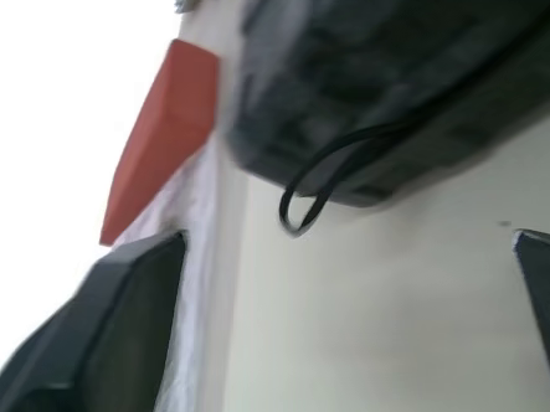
Along the camera's viewing axis, the surface at <195, 6> is 64.6 centimetres out.
Taking depth into account, the surface at <529, 181> and the surface at <236, 191> are 21.1 centimetres apart.
The surface at <445, 340> lies at roughly 11.9 centimetres from the camera.
The surface at <529, 181> lies at roughly 10.9 centimetres from the camera.
The surface at <236, 191> sits 30.3 centimetres from the camera.
